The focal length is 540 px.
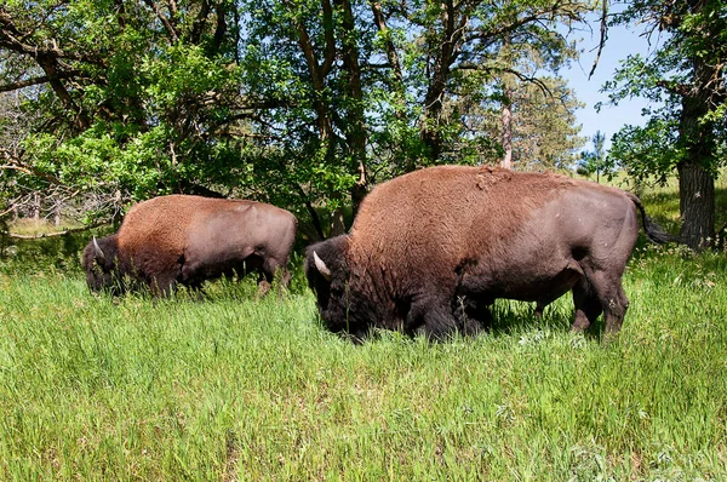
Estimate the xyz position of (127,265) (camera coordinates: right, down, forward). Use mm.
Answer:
(-3675, 387, 8492)

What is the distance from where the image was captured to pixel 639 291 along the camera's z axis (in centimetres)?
694

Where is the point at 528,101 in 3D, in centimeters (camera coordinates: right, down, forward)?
(1104, -934, 3634)

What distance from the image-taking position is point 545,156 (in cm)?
3897

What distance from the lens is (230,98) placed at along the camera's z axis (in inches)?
436

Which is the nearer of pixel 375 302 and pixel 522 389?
pixel 522 389

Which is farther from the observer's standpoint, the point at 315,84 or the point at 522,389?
the point at 315,84

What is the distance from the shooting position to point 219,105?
10.9 m

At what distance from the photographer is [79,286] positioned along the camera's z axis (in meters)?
9.10

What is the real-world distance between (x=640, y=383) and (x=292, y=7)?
28.2 feet

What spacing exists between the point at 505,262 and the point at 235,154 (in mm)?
6932

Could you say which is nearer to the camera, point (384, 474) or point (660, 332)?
point (384, 474)

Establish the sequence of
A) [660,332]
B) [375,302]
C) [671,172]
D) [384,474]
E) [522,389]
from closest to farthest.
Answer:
[384,474] < [522,389] < [660,332] < [375,302] < [671,172]

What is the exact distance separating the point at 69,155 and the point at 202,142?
99.8 inches

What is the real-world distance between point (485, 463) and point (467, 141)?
813 cm

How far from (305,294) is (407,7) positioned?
6.67 m

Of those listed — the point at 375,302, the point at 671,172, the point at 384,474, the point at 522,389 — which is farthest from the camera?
the point at 671,172

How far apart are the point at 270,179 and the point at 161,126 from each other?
221 centimetres

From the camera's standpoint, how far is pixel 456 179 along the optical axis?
18.8ft

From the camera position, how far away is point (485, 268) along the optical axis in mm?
5340

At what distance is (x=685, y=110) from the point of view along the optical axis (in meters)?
9.59

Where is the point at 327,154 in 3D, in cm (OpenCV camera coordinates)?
(-69, -167, 1050)

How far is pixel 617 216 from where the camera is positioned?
499 cm
